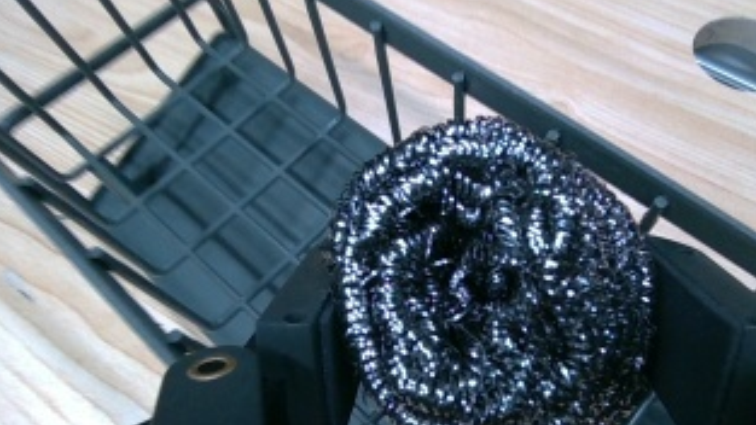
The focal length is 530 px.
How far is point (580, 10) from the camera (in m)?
0.272
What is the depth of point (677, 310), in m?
0.083
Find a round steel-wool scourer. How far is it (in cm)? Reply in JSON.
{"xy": [491, 259], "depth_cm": 8.2}
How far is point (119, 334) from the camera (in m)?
0.202
